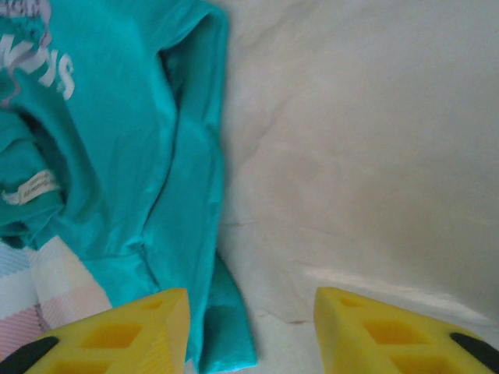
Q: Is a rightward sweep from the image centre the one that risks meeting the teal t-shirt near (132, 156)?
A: no
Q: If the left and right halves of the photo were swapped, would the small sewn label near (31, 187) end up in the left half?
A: no
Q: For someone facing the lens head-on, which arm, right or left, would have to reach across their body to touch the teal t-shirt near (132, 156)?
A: left
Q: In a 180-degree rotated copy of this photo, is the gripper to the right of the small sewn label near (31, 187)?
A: no
